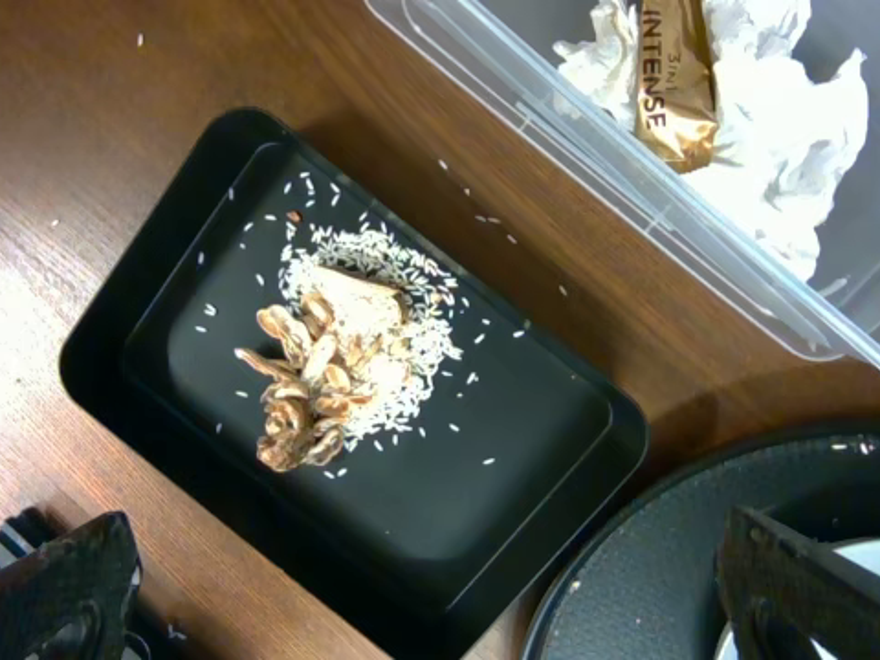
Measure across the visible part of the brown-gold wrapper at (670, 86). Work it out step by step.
Actual size ≈ 3.4 cm
Edge pixels: (640, 86), (712, 86)
Size in pixels = 712 - 640 = 72 px
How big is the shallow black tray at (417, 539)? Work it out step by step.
Actual size ≈ 28.3 cm
Edge pixels: (139, 234), (551, 558)
Size in pixels = √((551 - 139)² + (558 - 234)²) = 524 px
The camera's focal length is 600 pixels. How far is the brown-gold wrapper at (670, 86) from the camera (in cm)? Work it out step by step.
Depth = focal length × actual size / size in pixels = 600 × 3.4 / 72 = 28.3 cm
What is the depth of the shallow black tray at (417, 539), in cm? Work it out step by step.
Depth = focal length × actual size / size in pixels = 600 × 28.3 / 524 = 32.4 cm
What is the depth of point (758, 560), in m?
0.08
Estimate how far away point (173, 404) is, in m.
0.35
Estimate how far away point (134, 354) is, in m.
0.35
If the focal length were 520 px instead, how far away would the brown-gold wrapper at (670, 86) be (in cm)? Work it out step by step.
Depth = focal length × actual size / size in pixels = 520 × 3.4 / 72 = 24.6 cm
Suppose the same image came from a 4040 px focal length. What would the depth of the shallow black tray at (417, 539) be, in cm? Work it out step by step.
Depth = focal length × actual size / size in pixels = 4040 × 28.3 / 524 = 218.2 cm
